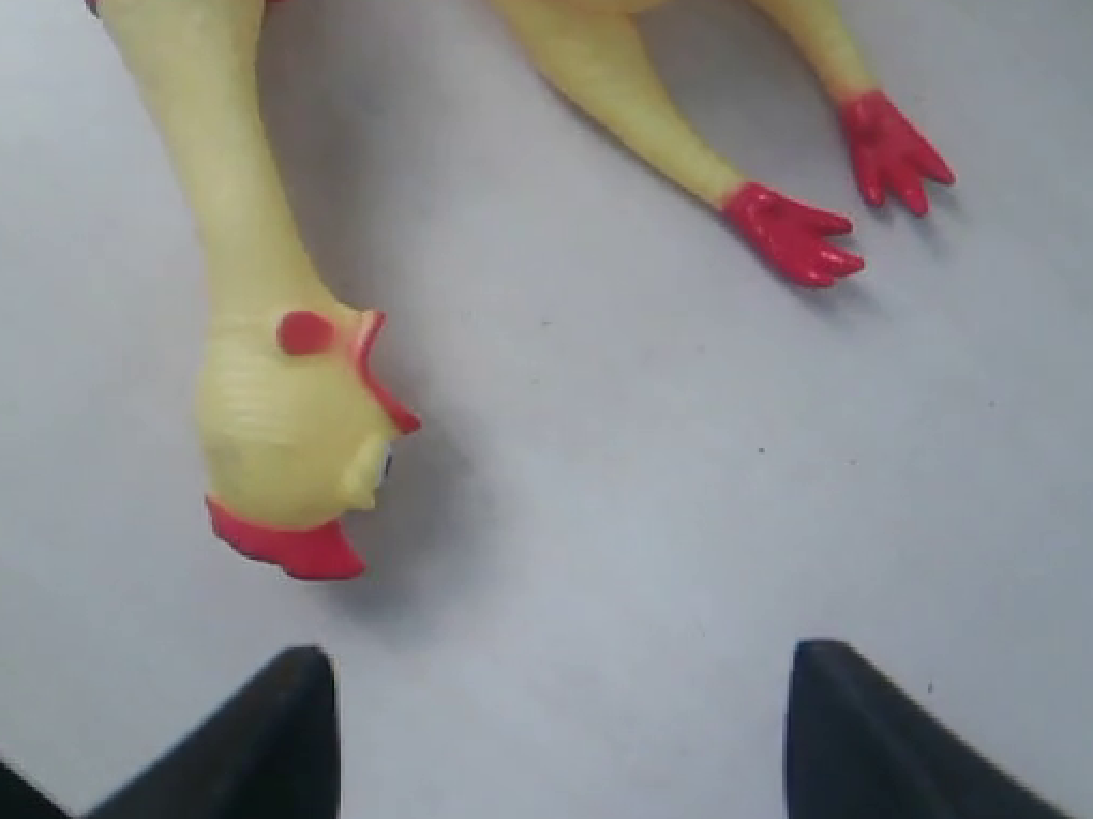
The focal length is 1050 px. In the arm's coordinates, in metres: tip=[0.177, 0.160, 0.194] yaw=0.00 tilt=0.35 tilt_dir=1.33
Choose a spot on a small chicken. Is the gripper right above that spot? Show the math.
Small chicken: at (571, 11)
Where the gripper would land: (490, 527)
Gap right in the picture ≈ 0.019 m
Gap up in the picture ≈ 0.150 m
Picture right, in the arm's axes = (cos(yaw), sin(yaw)) = (cos(0.00), sin(0.00)) = (1.000, 0.000)
Picture up, in the arm's axes = (-sin(yaw), cos(yaw)) = (0.000, 1.000)
Move = gap right × picture right + gap up × picture up = 0.019 × (1.000, 0.000) + 0.150 × (0.000, 1.000) = (0.019, 0.150) m
Target = tip + move = (0.177, 0.160) + (0.019, 0.150) = (0.196, 0.310) m
Distance to move = √(0.019² + 0.150²) = 0.151 m
Lined up (within 0.02 m)? 0.151 ≥ 0.02, so no
